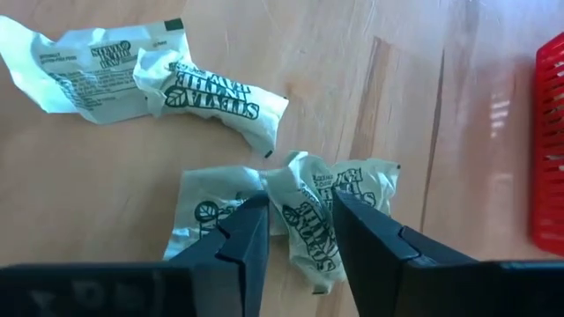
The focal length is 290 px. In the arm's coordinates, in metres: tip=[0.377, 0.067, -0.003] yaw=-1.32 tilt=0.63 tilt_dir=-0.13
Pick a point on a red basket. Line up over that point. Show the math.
Red basket: pixel (551, 150)
Spot straight below the gripper: (308, 205)
Error right in the image ≈ 0.142 m
Error up in the image ≈ 0.032 m
Image right, in the arm's axes = (cos(yaw), sin(yaw)) = (cos(-1.32), sin(-1.32)) = (0.248, -0.969)
Image up, in the arm's axes = (-sin(yaw), cos(yaw)) = (0.969, 0.248)
Move = error right × image right + error up × image up = 0.142 × (0.248, -0.969) + 0.032 × (0.969, 0.248) = (0.066, -0.130) m
New position = tip + move = (0.377, 0.067) + (0.066, -0.130) = (0.443, -0.063) m
Distance to move = √(0.066² + (-0.130)²) = 0.146 m
Lined up before moving (within 0.02 m)? 0.146 ≥ 0.02, so no
